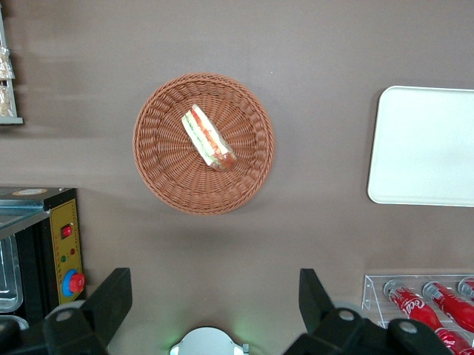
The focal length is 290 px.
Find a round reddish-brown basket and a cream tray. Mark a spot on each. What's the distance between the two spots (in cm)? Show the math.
Round reddish-brown basket: pixel (164, 177), depth ≈ 63.6 cm
Cream tray: pixel (429, 148), depth ≈ 65.5 cm
Gap across the image ≈ 60.8 cm
Depth gap = 65.5 - 63.6 = 1.9 cm
Total distance = sqrt(gap across the image^2 + depth gap^2) = sqrt(60.8^2 + 1.9^2) = 60.8 cm
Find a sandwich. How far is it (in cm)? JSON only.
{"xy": [209, 139], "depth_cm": 53.9}
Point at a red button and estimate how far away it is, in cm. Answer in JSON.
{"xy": [66, 231], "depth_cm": 61.2}
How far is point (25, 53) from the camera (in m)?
0.602
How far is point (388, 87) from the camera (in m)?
0.628
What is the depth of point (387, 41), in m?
0.610
